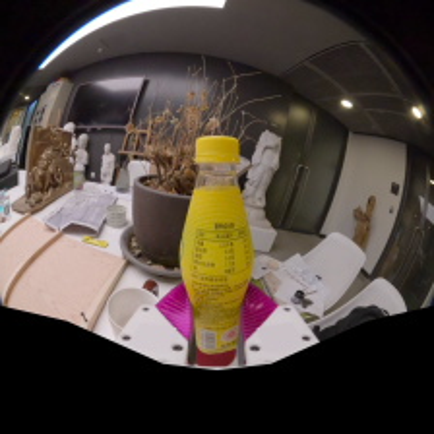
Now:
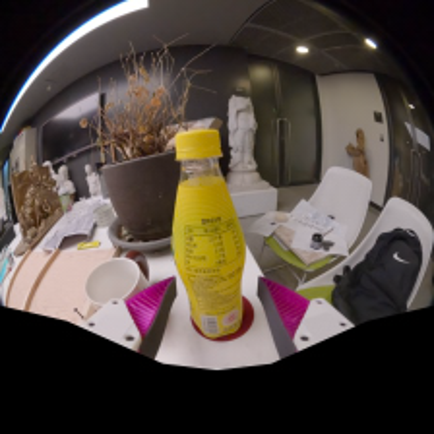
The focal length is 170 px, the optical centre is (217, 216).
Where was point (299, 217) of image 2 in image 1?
[289, 269]
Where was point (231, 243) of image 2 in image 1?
moved
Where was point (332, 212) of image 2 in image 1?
[320, 273]
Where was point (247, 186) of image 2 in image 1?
[249, 221]
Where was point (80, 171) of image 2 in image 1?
[99, 146]
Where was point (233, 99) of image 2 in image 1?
[265, 134]
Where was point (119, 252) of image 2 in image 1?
[126, 264]
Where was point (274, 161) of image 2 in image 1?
[282, 203]
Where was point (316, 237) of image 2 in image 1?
[299, 293]
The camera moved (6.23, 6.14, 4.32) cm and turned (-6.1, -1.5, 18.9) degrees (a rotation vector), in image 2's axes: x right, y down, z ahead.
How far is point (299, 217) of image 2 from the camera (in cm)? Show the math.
Same point in image 1: (289, 269)
Lens distortion: too large to triangulate
Estimated depth ≈ 99.9 cm
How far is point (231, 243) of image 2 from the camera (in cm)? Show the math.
Same point in image 1: it moved, so can't triangulate
Estimated depth ≈ 11.9 cm
